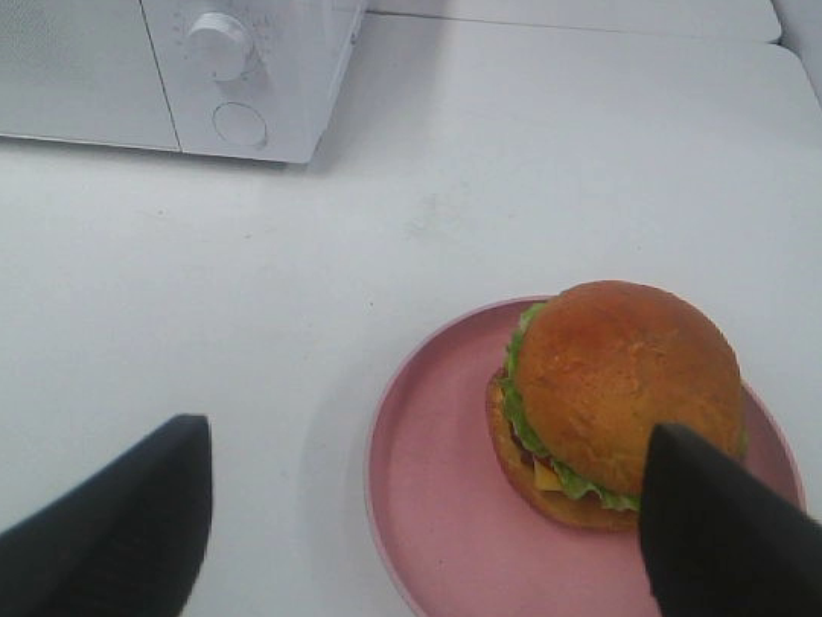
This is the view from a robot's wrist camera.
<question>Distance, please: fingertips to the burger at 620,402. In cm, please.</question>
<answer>20 cm</answer>
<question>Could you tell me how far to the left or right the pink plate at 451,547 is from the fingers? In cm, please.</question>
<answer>1 cm to the right</answer>
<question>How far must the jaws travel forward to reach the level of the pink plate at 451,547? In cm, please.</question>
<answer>19 cm</answer>
